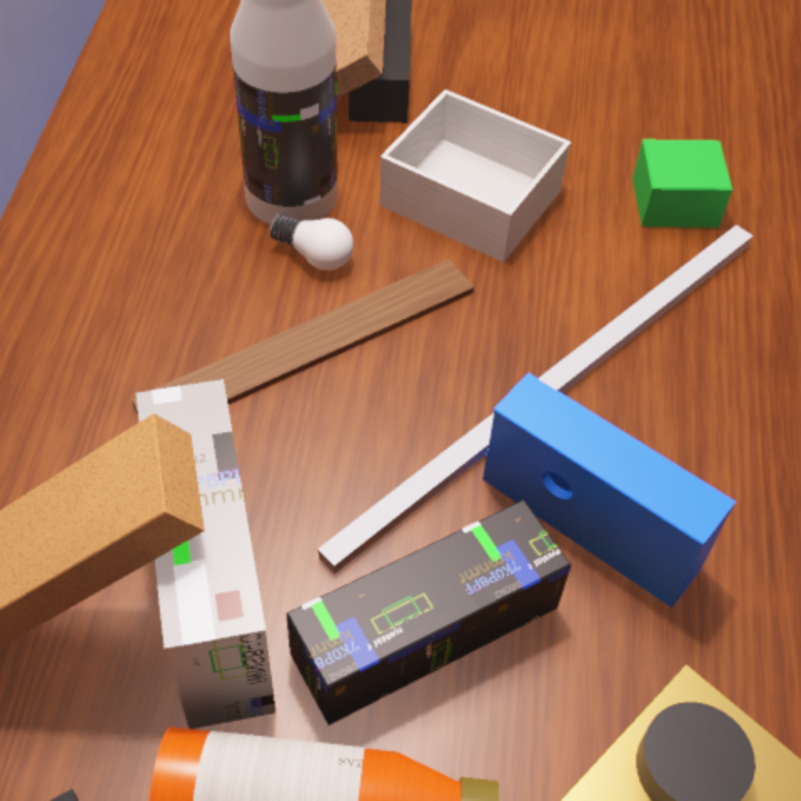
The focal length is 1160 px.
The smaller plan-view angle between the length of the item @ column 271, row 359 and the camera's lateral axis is 32°.
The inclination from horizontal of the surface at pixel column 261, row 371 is 1°.
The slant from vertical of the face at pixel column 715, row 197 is 1°.
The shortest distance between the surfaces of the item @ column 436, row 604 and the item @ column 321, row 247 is 17.1 cm.
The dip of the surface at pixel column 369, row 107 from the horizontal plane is 90°.
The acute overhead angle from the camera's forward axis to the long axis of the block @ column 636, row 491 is 54°.
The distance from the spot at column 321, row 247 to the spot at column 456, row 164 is 11.1 cm.
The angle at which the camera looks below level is 53°.
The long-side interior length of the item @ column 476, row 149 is 7.1 cm.
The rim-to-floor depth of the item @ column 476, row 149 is 3.2 cm.
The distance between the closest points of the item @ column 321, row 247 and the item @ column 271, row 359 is 2.1 cm.
